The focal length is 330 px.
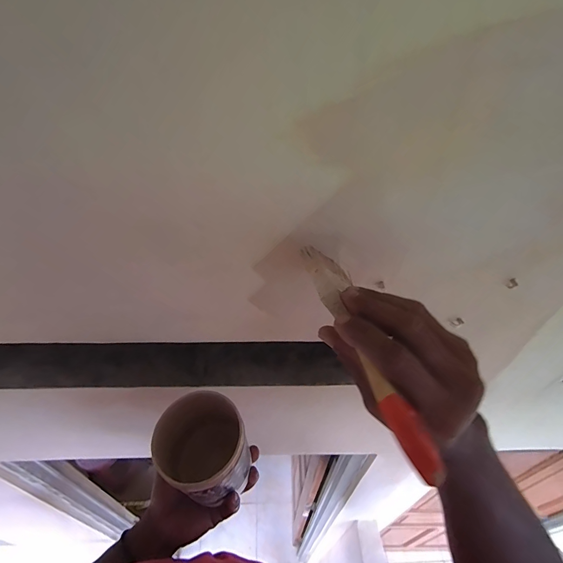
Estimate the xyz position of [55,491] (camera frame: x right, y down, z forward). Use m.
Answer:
(-0.671, 0.623, 0.969)

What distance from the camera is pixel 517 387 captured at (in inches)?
21.63

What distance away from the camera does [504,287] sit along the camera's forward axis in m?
0.386

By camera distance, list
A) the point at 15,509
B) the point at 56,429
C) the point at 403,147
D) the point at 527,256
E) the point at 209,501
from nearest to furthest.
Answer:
the point at 403,147 → the point at 527,256 → the point at 209,501 → the point at 15,509 → the point at 56,429

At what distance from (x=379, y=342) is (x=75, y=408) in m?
1.767

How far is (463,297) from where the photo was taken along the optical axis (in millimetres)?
396

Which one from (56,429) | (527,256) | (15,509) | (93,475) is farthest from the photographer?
(93,475)

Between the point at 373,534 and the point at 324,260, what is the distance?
4.309ft

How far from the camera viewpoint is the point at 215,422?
0.515 m

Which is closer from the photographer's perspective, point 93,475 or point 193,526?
point 193,526

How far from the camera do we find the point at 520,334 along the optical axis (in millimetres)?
448

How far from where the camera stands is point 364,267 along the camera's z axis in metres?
0.354

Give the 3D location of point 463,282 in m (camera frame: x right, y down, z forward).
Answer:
(0.212, 0.002, 0.380)

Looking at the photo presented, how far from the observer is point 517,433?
0.736 meters

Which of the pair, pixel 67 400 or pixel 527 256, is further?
pixel 67 400

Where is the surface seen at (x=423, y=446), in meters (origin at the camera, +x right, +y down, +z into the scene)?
(0.076, 0.088, 0.175)

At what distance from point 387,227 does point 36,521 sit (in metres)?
1.787

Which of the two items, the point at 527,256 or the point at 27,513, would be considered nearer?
the point at 527,256

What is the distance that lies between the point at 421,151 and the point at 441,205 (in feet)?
0.208

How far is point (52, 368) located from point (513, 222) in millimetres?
670

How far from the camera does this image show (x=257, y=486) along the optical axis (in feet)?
8.070

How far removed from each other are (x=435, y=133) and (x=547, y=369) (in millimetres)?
473

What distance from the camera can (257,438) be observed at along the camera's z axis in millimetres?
743
